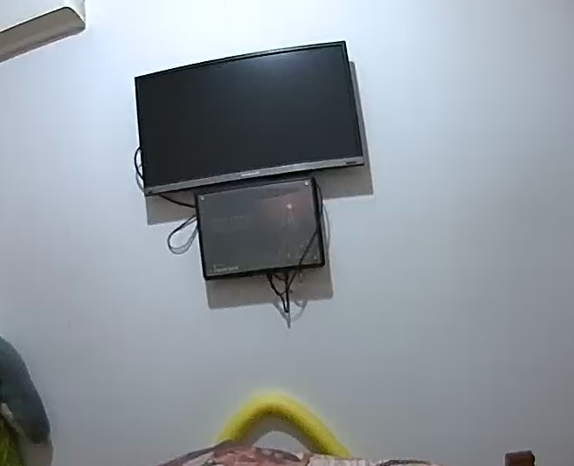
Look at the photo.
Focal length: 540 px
Let me know the depth of the surface at 160,361. Measure in feet. 5.8 ft.
Please report the distance between the lens and the surface at 499,153. Measure in feet. 5.7 ft.
Report the point-to-point distance between the surface at 195,83 and the surface at 365,222. Measure in feet. 2.4 ft.
Estimate the camera's range to the surface at 195,83. Measure in feet. 5.8 ft.
How much is the distance from the surface at 526,27 to the surface at 246,234 in feet? 4.2 ft.
the depth at the surface at 438,58 in feet? 5.8 ft.
The surface at 160,361 from the surface at 438,58, distance in feet? 4.7 ft.
Does the gap between the lens and the surface at 246,234 exceed 12 ft? Return a boolean. False
